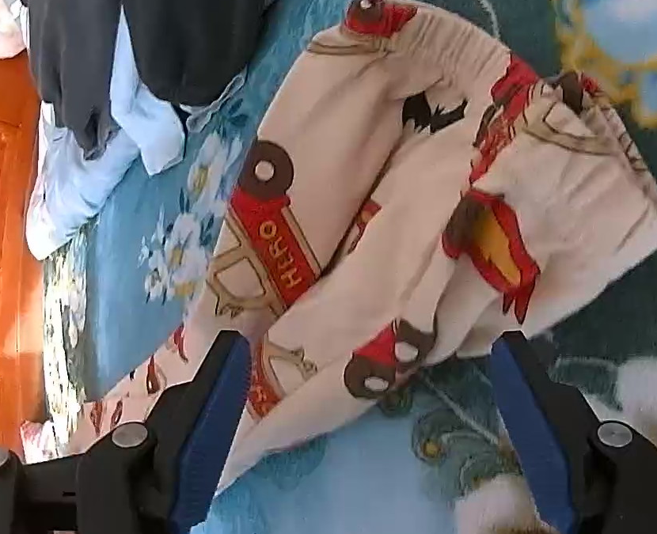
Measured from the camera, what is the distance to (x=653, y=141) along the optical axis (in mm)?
125

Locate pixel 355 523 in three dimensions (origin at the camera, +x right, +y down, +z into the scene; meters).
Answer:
(0.011, 0.128, 0.217)

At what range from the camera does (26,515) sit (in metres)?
0.061

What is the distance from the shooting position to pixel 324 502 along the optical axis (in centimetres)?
23.6

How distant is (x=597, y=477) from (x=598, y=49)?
0.473ft

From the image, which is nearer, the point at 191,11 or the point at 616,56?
the point at 616,56

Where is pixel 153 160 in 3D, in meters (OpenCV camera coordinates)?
(-0.176, -0.102, 0.455)

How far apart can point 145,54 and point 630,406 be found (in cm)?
37.5

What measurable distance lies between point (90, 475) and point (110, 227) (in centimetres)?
60.0

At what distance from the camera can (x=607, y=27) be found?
0.450 ft

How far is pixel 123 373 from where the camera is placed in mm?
521

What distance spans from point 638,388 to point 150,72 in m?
0.372

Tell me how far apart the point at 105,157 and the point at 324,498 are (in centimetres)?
44.7

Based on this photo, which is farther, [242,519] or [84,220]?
[84,220]

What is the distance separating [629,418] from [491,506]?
0.209 ft

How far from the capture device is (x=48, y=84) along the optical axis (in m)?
0.405

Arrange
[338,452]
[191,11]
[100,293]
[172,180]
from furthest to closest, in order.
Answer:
[100,293] → [172,180] → [191,11] → [338,452]

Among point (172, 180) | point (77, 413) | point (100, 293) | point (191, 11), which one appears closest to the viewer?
point (191, 11)

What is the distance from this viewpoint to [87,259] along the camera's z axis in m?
0.705

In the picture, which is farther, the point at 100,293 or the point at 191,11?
the point at 100,293

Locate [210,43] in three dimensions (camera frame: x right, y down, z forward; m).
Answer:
(-0.088, -0.158, 0.317)

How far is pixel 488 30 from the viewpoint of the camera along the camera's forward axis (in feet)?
0.588

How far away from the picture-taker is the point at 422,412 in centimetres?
19.2
